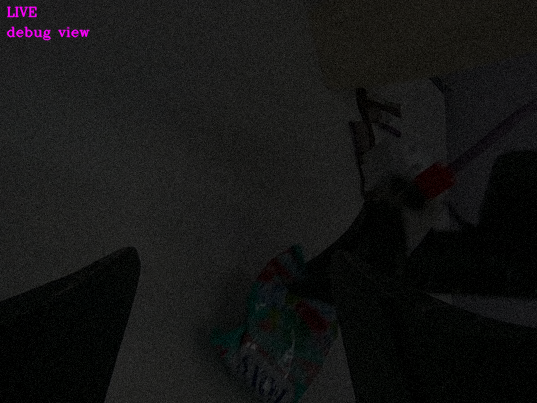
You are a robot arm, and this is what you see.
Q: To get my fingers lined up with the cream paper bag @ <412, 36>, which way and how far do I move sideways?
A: Just about 8.2 in to the right.
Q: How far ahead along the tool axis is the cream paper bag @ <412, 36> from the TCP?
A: About 14.2 in, forward only.
